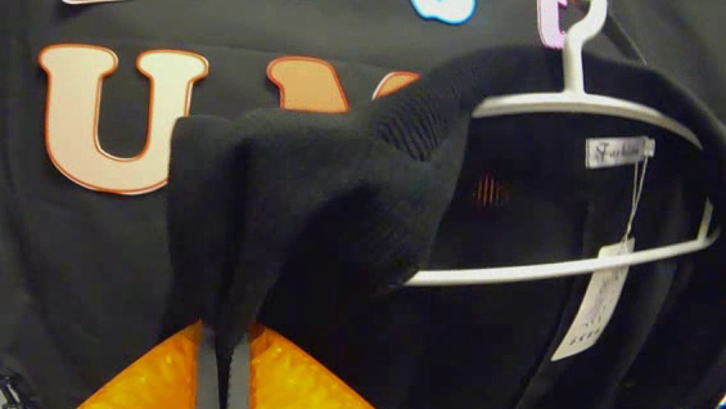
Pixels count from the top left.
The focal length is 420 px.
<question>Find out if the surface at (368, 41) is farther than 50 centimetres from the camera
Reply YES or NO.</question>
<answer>YES.</answer>
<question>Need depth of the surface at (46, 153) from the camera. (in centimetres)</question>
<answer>Approx. 59.0 centimetres.</answer>
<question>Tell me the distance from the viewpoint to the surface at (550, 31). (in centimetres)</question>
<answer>Approx. 89.4 centimetres.</answer>
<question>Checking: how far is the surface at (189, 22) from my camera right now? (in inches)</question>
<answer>Approx. 24.5 inches.</answer>
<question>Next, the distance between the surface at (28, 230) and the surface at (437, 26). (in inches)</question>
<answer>Approx. 38.5 inches.</answer>
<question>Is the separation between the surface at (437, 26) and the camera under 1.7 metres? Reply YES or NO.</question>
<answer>YES.</answer>
